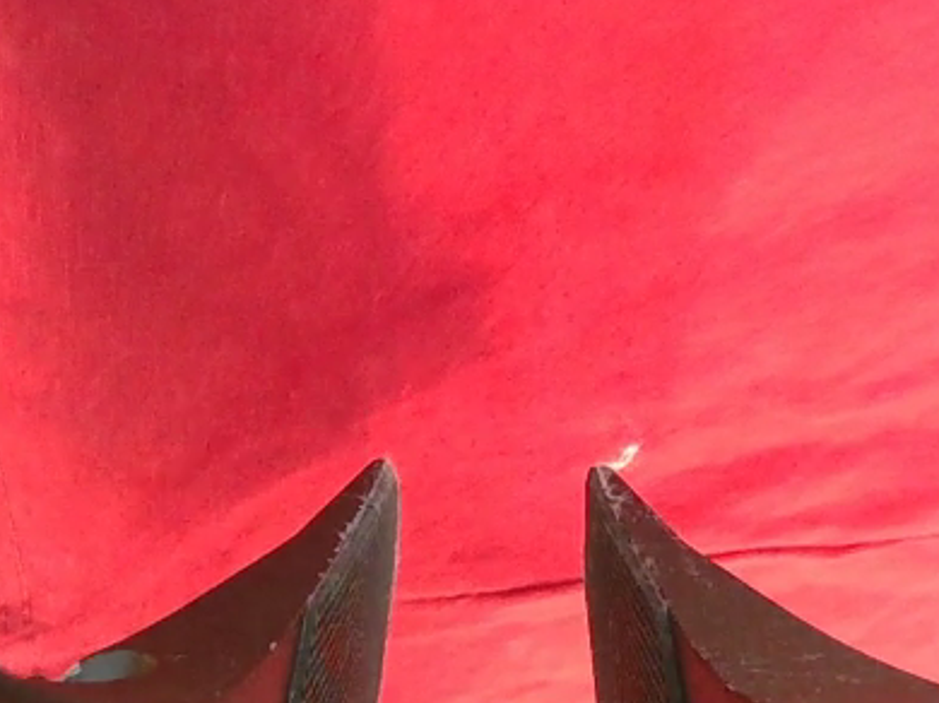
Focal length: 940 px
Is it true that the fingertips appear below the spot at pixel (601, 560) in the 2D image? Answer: no
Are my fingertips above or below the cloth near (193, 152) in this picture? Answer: below
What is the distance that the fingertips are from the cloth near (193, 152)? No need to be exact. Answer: 7 cm
